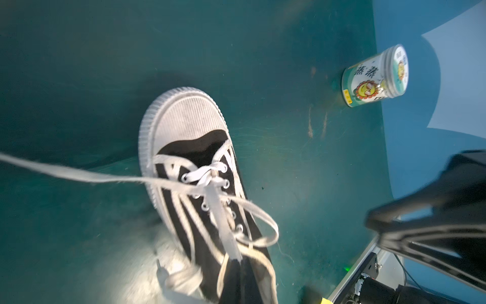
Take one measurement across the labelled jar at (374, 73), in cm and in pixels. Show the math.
True size ≈ 7.7 cm
Edges: (369, 58), (382, 99)
Size in the image = √((382 - 369)² + (99 - 58)²) = 43 px
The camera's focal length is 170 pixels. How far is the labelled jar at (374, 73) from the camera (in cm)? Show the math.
Distance from the camera = focal length · true size / size in the image = 170 · 7.7 / 43 = 30.4 cm
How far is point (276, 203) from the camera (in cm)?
27.5
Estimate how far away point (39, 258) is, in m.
0.137
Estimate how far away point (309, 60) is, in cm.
30.4
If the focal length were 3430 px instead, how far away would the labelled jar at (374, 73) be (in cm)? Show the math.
Distance from the camera = focal length · true size / size in the image = 3430 · 7.7 / 43 = 614.2 cm
